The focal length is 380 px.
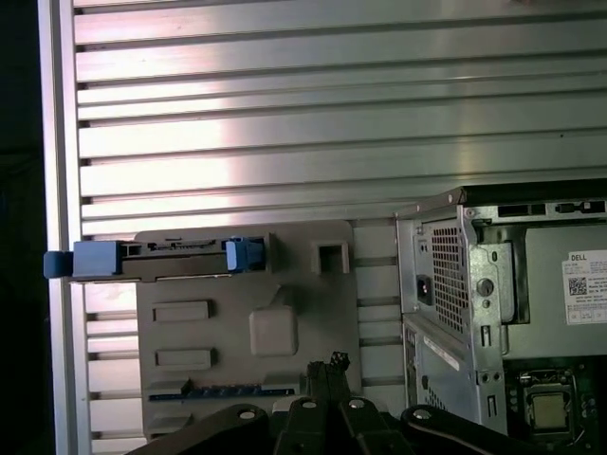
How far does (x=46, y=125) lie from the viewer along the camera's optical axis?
1.259 ft

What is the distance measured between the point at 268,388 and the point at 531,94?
0.386m

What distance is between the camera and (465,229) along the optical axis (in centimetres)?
20.8

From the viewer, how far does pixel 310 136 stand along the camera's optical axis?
1.240 feet

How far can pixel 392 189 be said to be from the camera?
1.233 feet

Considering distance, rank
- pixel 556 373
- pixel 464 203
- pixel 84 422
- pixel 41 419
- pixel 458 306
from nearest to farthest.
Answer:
pixel 464 203 < pixel 458 306 < pixel 556 373 < pixel 84 422 < pixel 41 419

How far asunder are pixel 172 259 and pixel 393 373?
0.832 feet

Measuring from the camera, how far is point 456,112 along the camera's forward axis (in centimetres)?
37.6

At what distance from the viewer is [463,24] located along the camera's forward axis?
37.6cm

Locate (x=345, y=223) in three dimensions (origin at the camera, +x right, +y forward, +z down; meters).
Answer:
(0.043, 0.370, -0.009)

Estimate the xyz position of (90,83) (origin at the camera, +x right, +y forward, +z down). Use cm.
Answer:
(-22.0, 38.7, -15.5)

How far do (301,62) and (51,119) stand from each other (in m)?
0.263

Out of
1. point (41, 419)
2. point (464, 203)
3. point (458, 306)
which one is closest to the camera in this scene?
point (464, 203)

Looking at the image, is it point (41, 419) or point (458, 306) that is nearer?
point (458, 306)

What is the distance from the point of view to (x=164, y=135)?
381 millimetres

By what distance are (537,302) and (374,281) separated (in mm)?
171

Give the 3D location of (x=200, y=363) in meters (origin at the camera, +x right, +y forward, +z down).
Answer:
(-0.096, 0.355, 0.124)

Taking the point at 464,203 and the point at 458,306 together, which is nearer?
the point at 464,203

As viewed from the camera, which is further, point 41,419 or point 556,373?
point 41,419

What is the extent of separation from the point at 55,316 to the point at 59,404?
0.292 feet

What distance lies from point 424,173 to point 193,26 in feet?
0.920

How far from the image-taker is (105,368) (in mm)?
375

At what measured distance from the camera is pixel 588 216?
207mm
